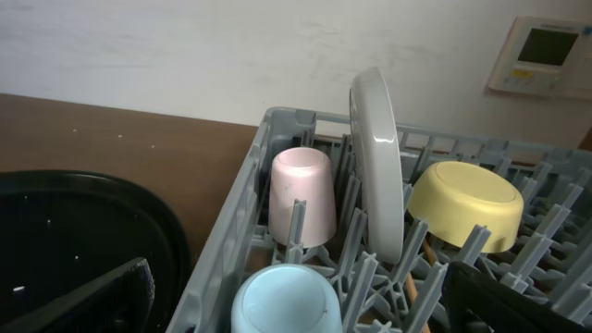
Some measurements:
The sideways correction needed to align the end effector with the yellow bowl located at (463, 198) is 16 cm to the right.
Along where the gripper points, the separation between its tips and the yellow bowl located at (463, 198) is 18 cm.
Counting only the direction the gripper points, the pink cup located at (301, 166) is ahead of the jaw tips by 18 cm.
